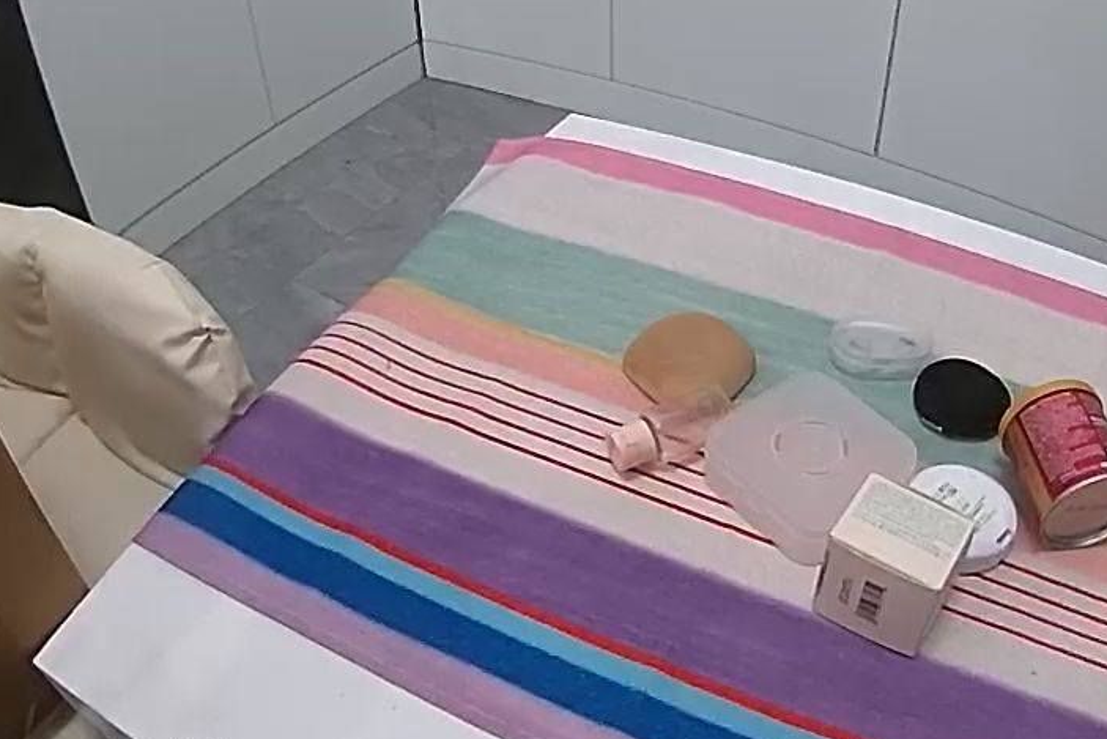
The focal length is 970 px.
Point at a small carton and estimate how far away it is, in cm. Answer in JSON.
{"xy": [888, 566], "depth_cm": 37.8}
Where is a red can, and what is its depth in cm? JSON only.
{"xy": [1069, 464], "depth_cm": 41.8}
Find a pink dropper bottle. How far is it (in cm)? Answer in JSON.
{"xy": [668, 440], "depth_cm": 48.8}
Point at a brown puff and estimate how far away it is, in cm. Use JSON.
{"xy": [688, 353], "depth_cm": 51.0}
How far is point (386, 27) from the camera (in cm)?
158.9
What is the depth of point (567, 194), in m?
0.636
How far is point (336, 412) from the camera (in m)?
0.497
